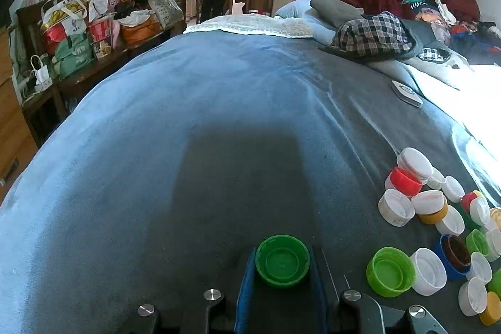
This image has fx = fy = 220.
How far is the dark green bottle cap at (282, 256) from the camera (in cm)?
11.8
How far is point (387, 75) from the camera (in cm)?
48.4
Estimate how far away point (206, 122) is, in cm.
19.1
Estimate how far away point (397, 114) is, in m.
0.300
